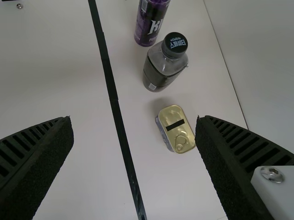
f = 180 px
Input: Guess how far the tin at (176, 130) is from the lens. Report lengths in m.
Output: That's 0.377 m.
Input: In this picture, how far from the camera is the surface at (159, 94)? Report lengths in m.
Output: Roughly 0.436 m from the viewpoint.
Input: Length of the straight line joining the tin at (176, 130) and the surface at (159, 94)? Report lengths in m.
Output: About 0.104 m apart.
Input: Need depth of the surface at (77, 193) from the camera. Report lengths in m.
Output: Close to 0.361 m.
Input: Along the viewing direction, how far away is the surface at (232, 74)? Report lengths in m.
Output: It's 0.470 m away.
